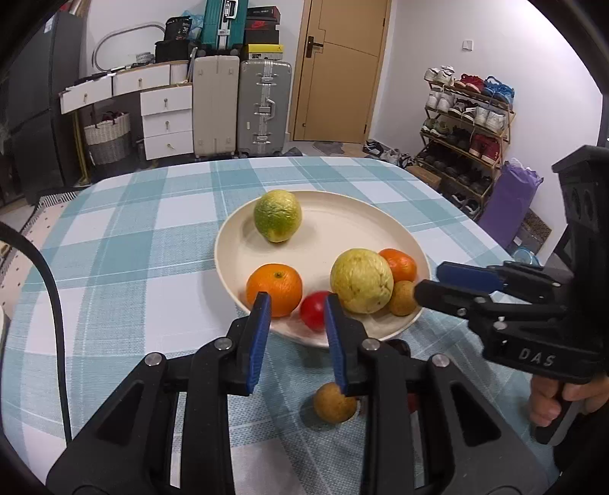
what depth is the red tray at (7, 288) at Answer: I'd need a view that shows the red tray, and this one doesn't.
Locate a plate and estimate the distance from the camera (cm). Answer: (228, 259), 20.2 cm
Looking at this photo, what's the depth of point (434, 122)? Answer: 141.4 cm
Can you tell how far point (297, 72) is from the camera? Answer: 171.5 cm
